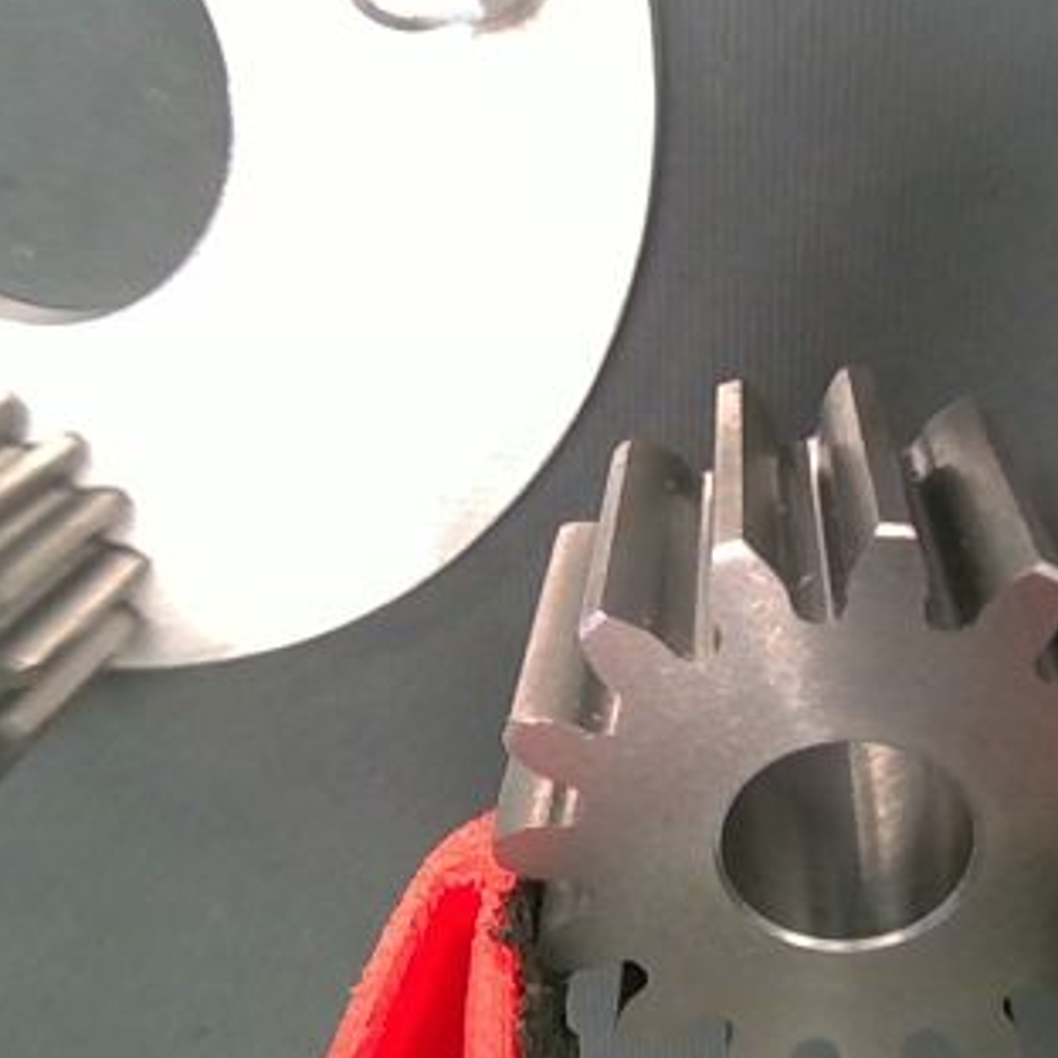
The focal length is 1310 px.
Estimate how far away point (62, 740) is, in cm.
17.2
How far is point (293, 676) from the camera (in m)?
0.165
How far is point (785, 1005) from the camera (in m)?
0.082
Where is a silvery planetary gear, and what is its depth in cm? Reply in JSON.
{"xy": [859, 700], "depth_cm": 7.3}
